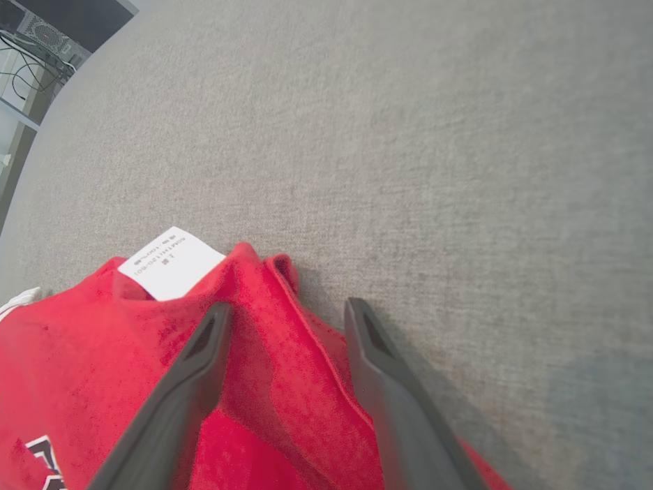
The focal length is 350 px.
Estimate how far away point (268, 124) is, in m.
0.15
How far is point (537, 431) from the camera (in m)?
0.07
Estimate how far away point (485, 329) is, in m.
0.08
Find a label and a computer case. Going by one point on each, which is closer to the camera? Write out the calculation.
Label: at (171, 262), depth ~ 15.3 cm
Computer case: at (40, 31), depth ~ 115.0 cm
Comparison: 15.3 < 115.0
Closer: label
